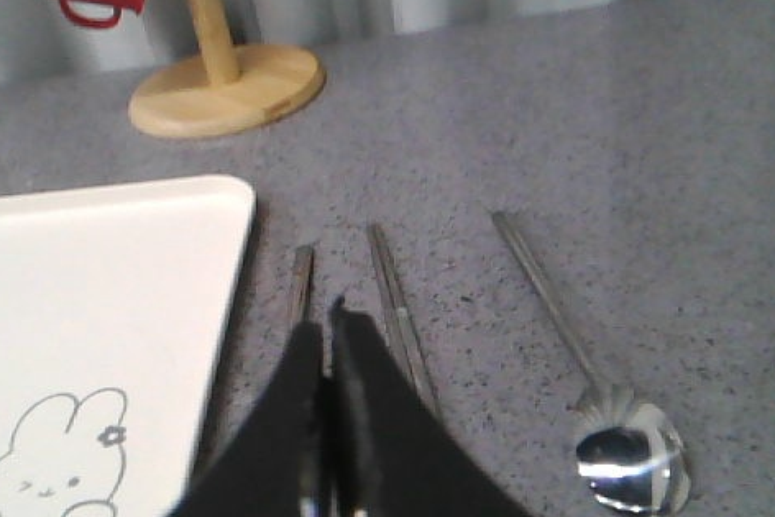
<question>To push the thin shiny metal handle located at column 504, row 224 toward the gripper, which side of it should your hand go on, left or right, as seen from the camera?</question>
<answer>right</answer>
<question>If one sentence says the thin shiny metal handle is not left of centre and another says the thin shiny metal handle is not right of centre, which sentence is correct, the first or the second?</question>
<answer>the first</answer>
<question>Is the tray located at column 18, row 417 more or less of a hazard to an arm working on the left side of the view than to one on the right?</question>
<answer>more</answer>
